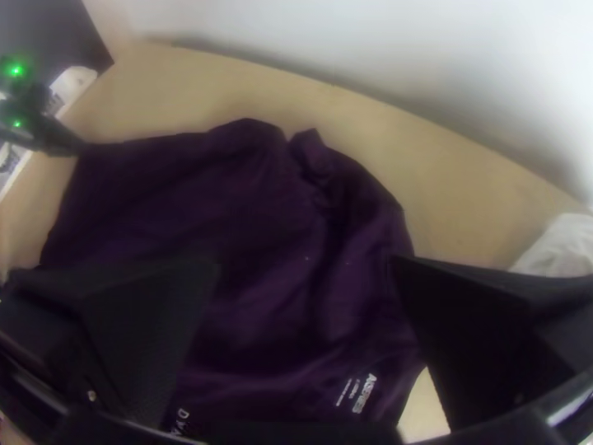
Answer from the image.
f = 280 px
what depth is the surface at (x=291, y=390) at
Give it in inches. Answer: 8.6in
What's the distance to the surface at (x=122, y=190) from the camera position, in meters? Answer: 0.343m
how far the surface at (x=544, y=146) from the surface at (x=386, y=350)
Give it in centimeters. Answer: 44.2cm
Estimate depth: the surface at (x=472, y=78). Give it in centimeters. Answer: 34.0cm
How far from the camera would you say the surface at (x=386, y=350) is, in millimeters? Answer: 206mm
